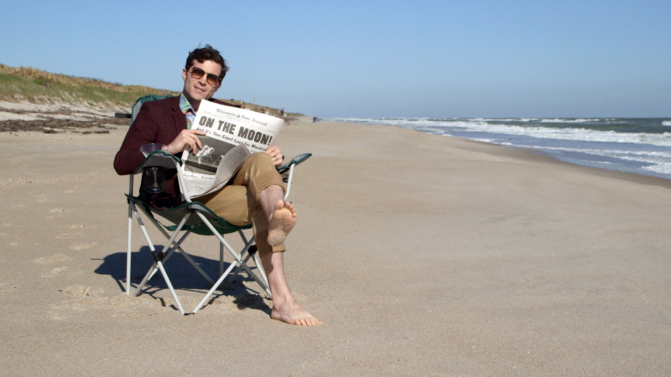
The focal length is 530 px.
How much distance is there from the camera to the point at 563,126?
138ft

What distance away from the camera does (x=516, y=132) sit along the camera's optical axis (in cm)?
3344

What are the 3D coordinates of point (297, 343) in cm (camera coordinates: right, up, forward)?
(-17, -68, 231)

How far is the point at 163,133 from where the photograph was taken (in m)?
2.92

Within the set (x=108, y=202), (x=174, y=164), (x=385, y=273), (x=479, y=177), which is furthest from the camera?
(x=479, y=177)

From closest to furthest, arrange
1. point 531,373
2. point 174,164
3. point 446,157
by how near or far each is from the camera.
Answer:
point 531,373 < point 174,164 < point 446,157

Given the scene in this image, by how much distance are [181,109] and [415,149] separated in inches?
401

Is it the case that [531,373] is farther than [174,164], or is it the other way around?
[174,164]

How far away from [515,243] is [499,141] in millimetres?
20008

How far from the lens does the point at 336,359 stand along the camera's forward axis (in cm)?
217

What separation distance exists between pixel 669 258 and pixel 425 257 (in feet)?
5.94

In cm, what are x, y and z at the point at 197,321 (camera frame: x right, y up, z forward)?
(-66, -64, 252)

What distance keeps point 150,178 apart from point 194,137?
1.09 feet

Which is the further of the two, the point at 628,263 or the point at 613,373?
the point at 628,263

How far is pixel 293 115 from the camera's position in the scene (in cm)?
7106

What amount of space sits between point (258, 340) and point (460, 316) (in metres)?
1.05

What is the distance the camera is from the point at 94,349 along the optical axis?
7.02ft

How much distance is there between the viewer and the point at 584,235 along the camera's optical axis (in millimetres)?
4551

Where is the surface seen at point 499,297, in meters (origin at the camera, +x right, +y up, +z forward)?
(0.94, -0.63, 3.02)

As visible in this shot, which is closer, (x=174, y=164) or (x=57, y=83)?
(x=174, y=164)

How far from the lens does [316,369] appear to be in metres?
2.08

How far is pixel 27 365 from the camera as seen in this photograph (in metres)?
1.98

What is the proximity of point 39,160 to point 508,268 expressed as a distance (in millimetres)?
6483
